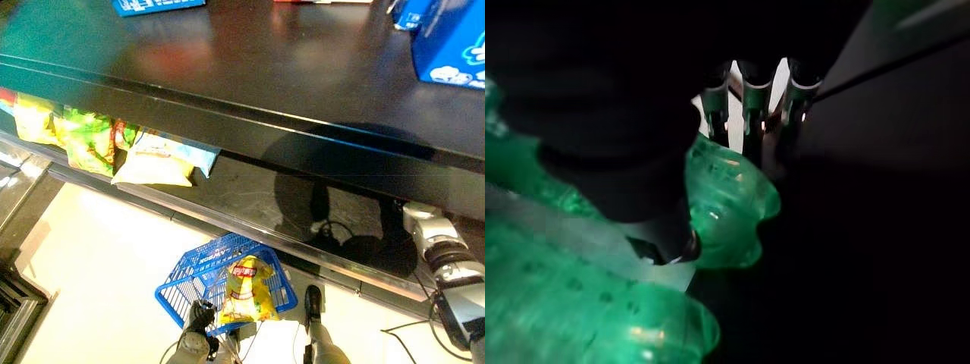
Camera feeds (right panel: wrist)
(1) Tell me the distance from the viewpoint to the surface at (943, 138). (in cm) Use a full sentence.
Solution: From the look of it, the surface at (943, 138) is 9.2 cm from the camera.
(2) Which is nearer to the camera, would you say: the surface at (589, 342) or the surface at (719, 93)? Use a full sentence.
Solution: The nearer to the camera, of the surface at (589, 342) and the surface at (719, 93), is the surface at (589, 342).
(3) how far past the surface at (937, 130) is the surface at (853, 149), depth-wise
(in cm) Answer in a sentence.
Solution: The depth of the surface at (853, 149) minus the depth of the surface at (937, 130) comes out to 2.7 cm.
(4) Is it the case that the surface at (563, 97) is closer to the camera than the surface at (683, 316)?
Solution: Yes
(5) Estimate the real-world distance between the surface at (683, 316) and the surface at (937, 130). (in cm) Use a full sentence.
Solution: The distance separating the surface at (683, 316) and the surface at (937, 130) is roughly 13.2 cm.
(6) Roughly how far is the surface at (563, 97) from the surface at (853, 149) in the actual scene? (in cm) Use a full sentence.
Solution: A straight line from the surface at (563, 97) to the surface at (853, 149) would be 12.5 cm long.
